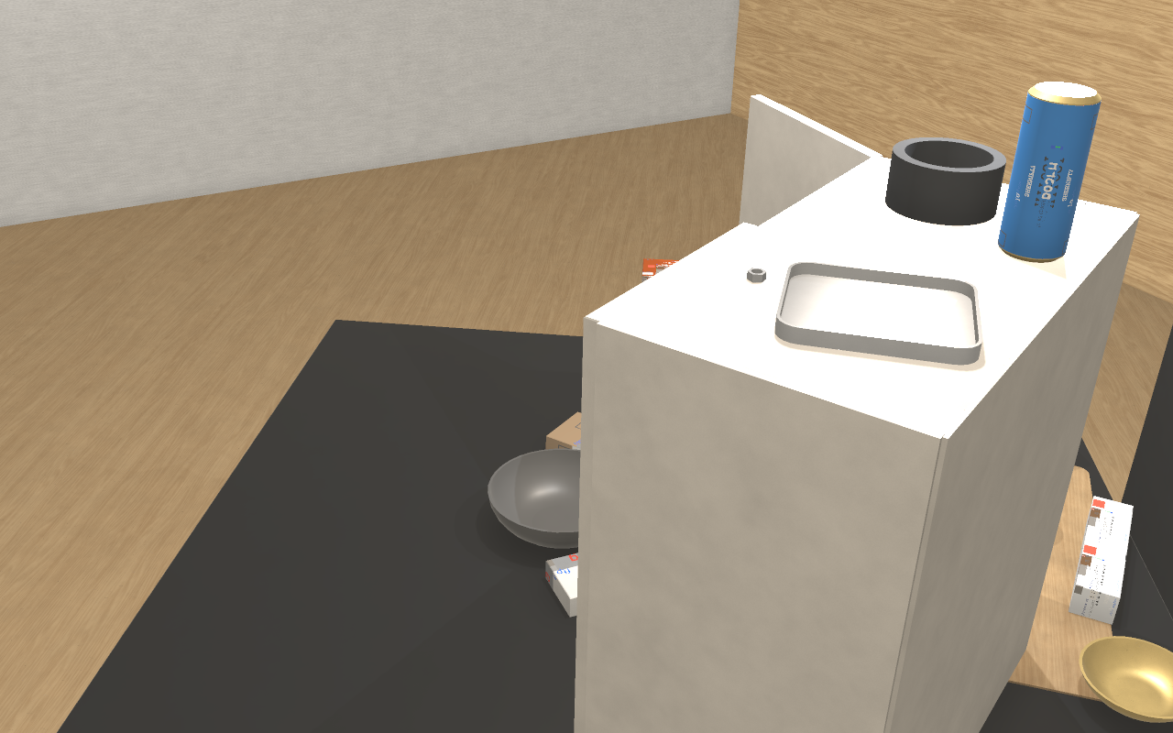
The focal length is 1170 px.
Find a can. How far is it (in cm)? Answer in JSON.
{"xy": [1048, 170], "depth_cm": 90.1}
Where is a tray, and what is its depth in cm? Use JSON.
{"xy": [880, 312], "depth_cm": 84.4}
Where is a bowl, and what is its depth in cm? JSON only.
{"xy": [1131, 676], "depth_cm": 124.2}
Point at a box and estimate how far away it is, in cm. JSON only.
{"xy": [1101, 561], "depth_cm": 135.8}
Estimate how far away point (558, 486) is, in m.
1.517
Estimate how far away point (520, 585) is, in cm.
136.2
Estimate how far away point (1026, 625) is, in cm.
122.9
